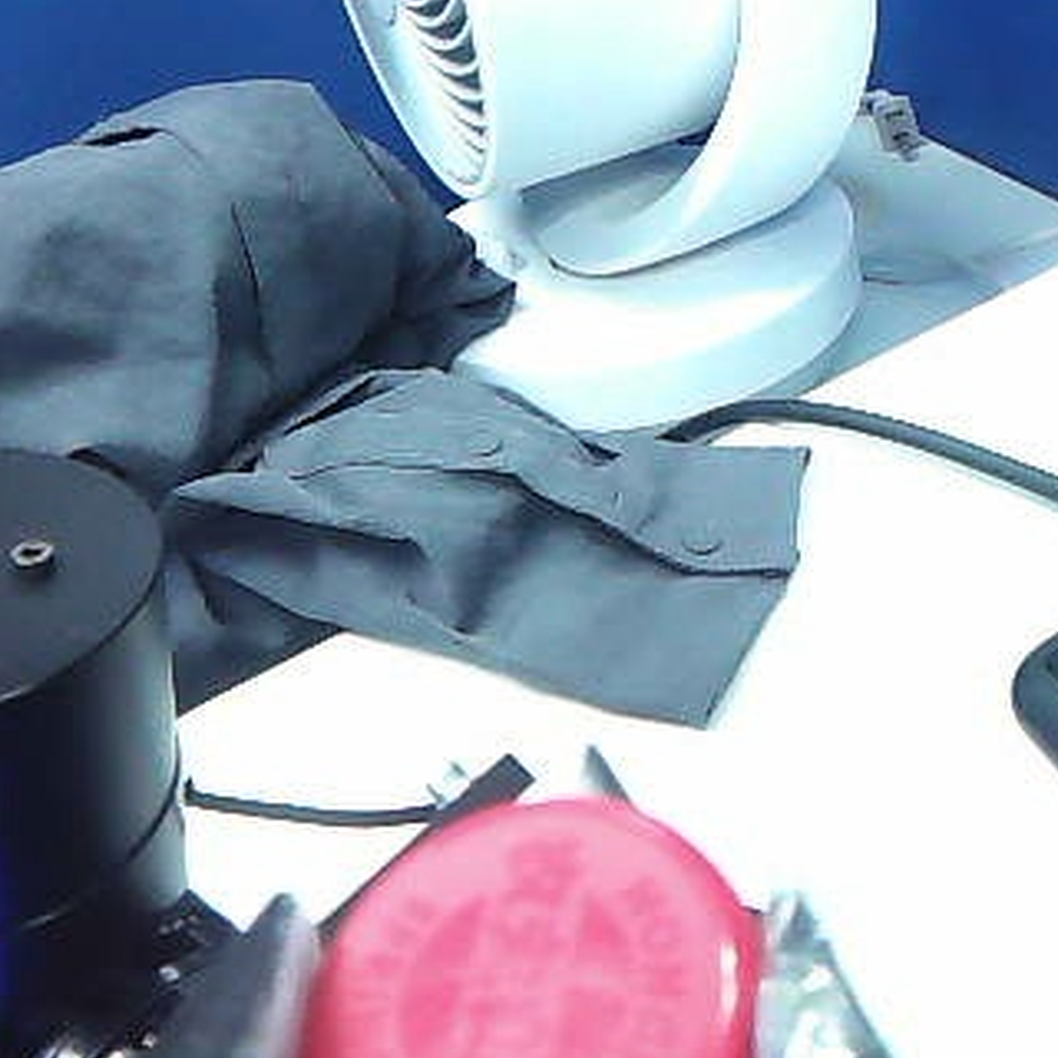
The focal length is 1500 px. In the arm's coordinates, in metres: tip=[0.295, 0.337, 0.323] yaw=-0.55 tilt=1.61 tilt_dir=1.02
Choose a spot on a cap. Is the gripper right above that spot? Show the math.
Cap: at (530, 973)
Going straight down, the gripper lands at: (533, 914)
Offset right in the picture ≈ 0.000 m
Offset up in the picture ≈ -0.004 m
Picture right, in the arm's axes = (cos(yaw), sin(yaw)) = (cos(-0.55), sin(-0.55)) = (0.853, -0.523)
Picture up, in the arm's axes = (-sin(yaw), cos(yaw)) = (0.523, 0.853)
Move = offset right · picture right + offset up · picture up = 0.000 · (0.853, -0.523) + (-0.004) · (0.523, 0.853) = (-0.002, -0.003) m
Target = tip + move = (0.295, 0.337) + (-0.002, -0.003) = (0.293, 0.334) m
Distance to move = √((-0.002)² + (-0.003)²) = 0.004 m
Lined up (within 0.02 m)? 0.004 < 0.02, so yes
